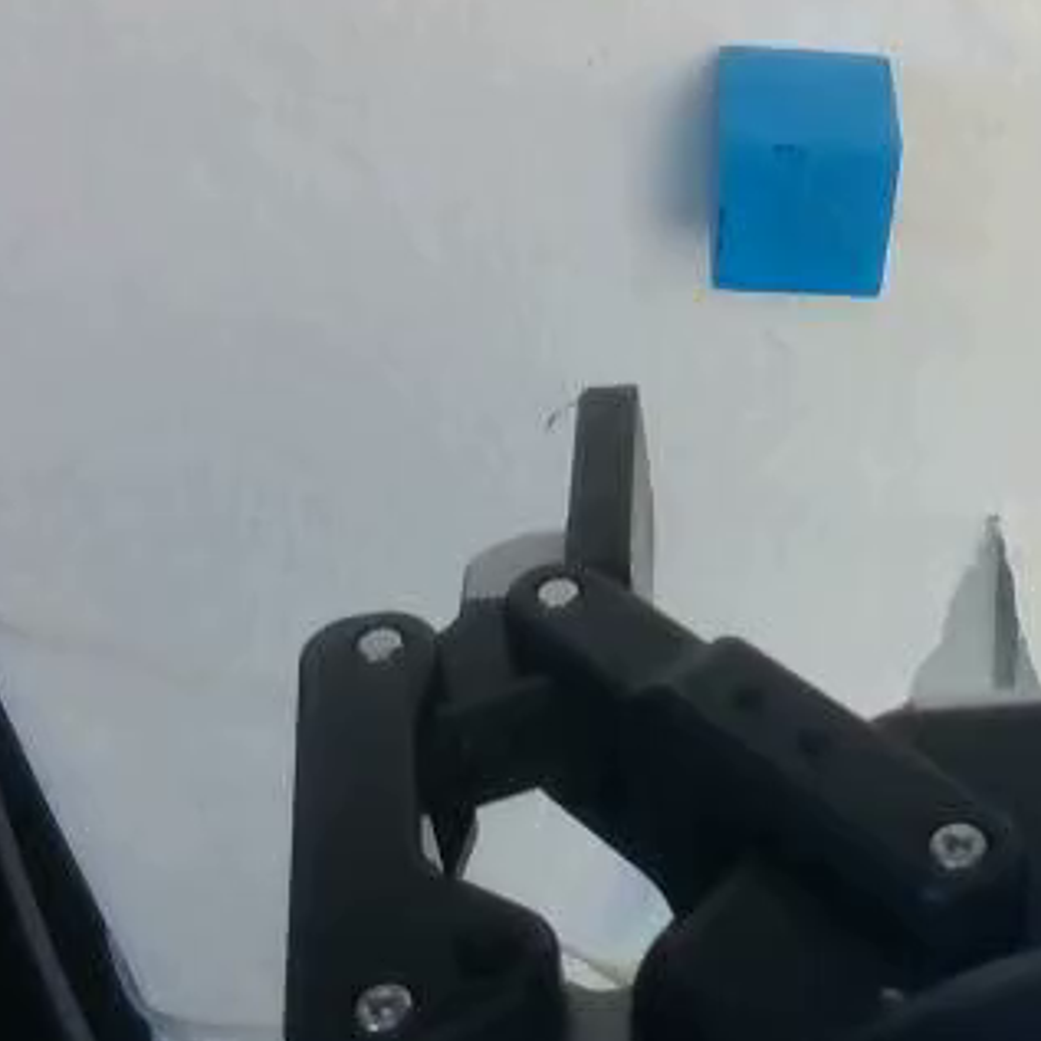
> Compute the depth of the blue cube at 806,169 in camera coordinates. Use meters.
It's roughly 0.542m from the lens.
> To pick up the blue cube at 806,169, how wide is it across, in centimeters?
Maybe 5.1cm.
